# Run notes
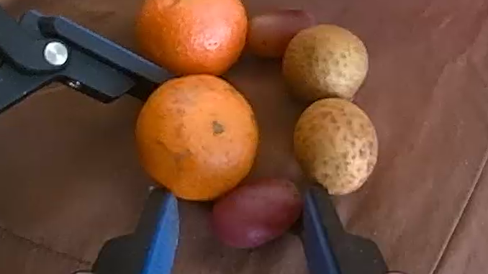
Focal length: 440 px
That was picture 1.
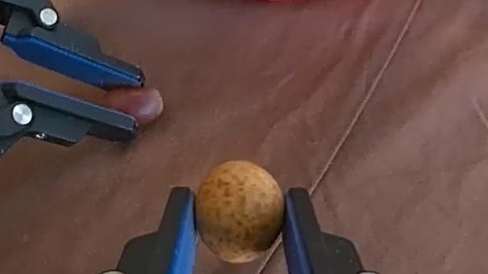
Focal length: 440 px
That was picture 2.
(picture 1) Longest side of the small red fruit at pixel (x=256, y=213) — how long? 2.6 centimetres
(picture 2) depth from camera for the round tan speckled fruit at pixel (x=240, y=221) 10.6 centimetres
